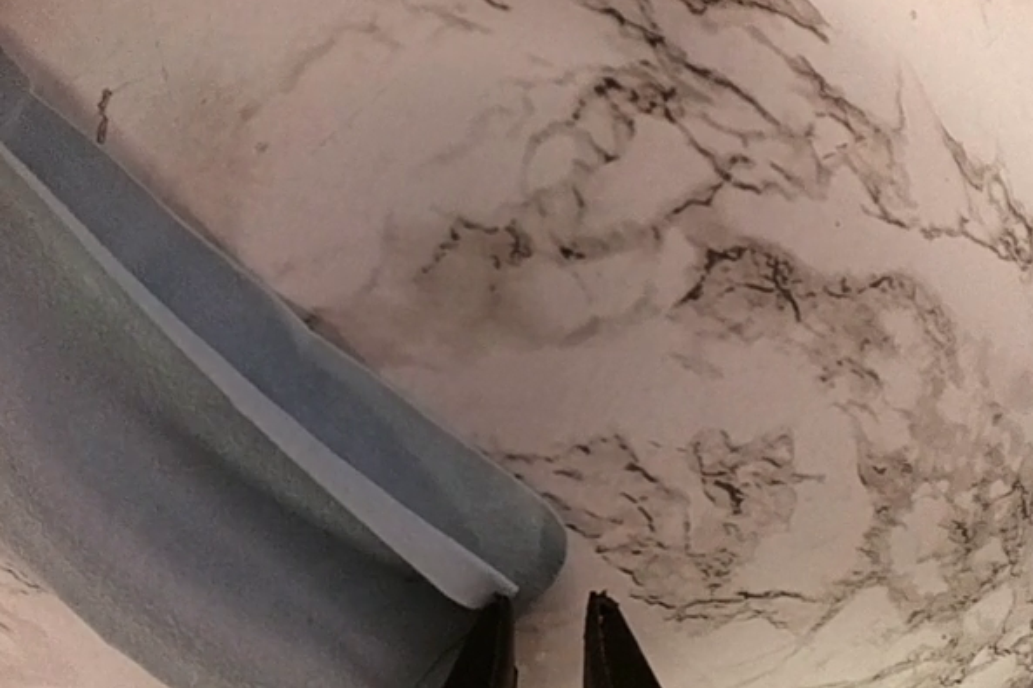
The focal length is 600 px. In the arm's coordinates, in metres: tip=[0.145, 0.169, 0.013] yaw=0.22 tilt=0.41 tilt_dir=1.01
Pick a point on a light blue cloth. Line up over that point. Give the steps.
Light blue cloth: at (234, 502)
Going straight down, the gripper lands at: (541, 614)
Gap right in the image ≈ -0.048 m
Gap up in the image ≈ 0.028 m
Image right, in the arm's axes = (cos(yaw), sin(yaw)) = (cos(0.22), sin(0.22)) = (0.976, 0.218)
Image up, in the arm's axes = (-sin(yaw), cos(yaw)) = (-0.218, 0.976)
Move = gap right × image right + gap up × image up = -0.048 × (0.976, 0.218) + 0.028 × (-0.218, 0.976) = (-0.053, 0.017) m
Target = tip + move = (0.145, 0.169) + (-0.053, 0.017) = (0.092, 0.186) m
Distance to move = √((-0.053)² + 0.017²) = 0.056 m
Lined up to begin with (within 0.02 m)? 0.056 ≥ 0.02, so no
